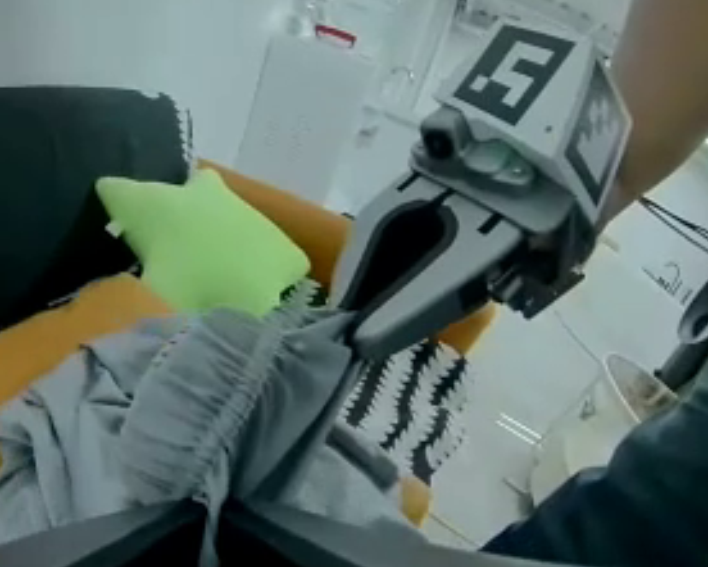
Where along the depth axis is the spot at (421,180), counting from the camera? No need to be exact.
about 0.24 m

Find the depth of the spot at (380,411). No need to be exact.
about 0.55 m

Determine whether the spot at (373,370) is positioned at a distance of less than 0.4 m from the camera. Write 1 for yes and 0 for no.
0

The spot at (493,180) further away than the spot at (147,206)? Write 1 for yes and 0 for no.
0

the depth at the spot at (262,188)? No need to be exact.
about 0.71 m

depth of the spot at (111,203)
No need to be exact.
about 0.45 m

